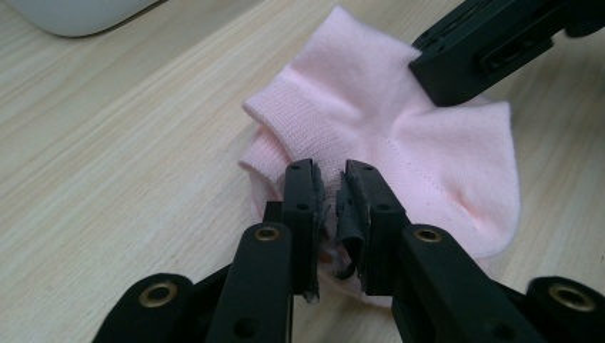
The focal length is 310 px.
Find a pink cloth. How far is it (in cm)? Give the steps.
Position in the image: (346, 107)
Opposite edges: (246, 101), (512, 154)
Span in pixels = √((512 − 246)² + (154 − 101)²) = 271 px
True span ≈ 8.6 cm
Distance = focal length × true span ÷ span in pixels = 310 × 8.6 ÷ 271 = 9.8 cm
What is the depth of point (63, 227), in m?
0.12
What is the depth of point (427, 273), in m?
0.06
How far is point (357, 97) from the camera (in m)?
0.10
